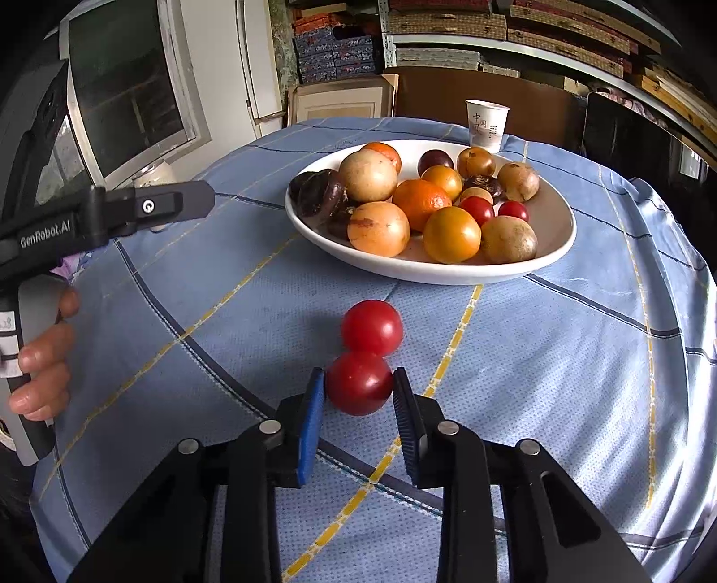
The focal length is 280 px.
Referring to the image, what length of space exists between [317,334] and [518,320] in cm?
12.7

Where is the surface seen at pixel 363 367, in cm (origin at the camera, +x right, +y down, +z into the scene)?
(0.1, 2.6, 11.3)

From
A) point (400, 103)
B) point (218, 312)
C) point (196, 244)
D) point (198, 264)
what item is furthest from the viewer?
point (400, 103)

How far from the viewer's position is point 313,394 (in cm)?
9.8

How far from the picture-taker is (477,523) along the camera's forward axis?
0.041 m

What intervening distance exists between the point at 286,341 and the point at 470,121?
43.2cm

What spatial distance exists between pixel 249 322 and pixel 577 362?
0.702ft

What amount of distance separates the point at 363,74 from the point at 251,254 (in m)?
1.448

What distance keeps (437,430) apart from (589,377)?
0.123 metres

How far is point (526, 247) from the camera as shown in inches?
5.77

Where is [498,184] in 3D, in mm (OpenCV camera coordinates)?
(130, -114, 219)

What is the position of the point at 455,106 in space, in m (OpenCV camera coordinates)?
(0.419, -0.878, 0.928)

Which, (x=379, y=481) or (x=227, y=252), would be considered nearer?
(x=379, y=481)

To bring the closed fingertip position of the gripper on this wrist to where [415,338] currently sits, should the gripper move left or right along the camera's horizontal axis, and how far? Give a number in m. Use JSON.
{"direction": "right", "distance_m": 0.030}

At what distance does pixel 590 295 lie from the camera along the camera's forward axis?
0.522 ft

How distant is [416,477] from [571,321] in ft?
0.507

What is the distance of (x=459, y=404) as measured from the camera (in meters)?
0.127

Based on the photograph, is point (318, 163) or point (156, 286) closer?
point (156, 286)

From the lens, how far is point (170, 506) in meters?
0.041

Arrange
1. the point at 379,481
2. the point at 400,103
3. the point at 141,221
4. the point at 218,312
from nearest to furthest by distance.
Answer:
the point at 141,221 → the point at 379,481 → the point at 218,312 → the point at 400,103

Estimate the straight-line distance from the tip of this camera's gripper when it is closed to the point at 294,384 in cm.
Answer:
4.0

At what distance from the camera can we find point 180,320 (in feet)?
0.599

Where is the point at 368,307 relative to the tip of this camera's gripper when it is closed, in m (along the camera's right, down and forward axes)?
(0.003, -0.036, 0.007)

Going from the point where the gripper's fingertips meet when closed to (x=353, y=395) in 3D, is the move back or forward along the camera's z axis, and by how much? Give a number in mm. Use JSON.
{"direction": "back", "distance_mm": 19}

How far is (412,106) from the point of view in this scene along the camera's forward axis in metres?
1.024

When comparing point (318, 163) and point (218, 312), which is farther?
point (318, 163)

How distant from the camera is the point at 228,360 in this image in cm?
15.5
